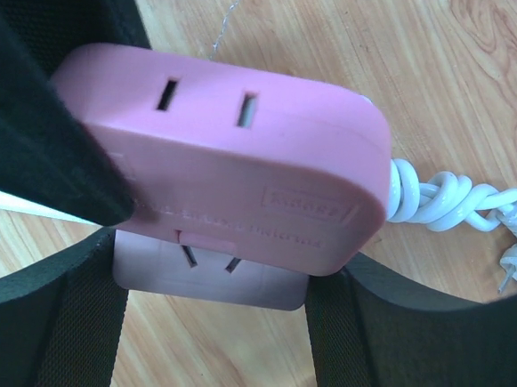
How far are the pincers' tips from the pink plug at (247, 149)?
About 0.097 meters.
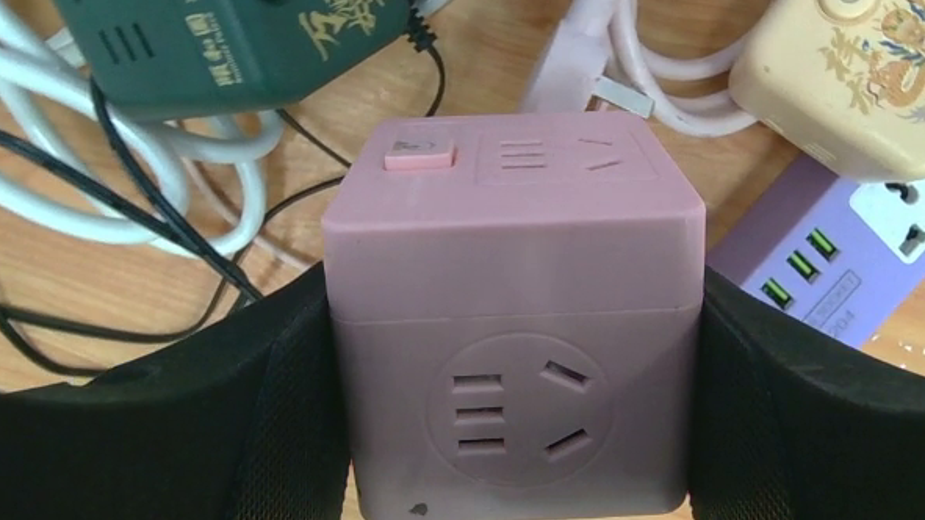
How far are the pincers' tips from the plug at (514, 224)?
About 0.055 meters.
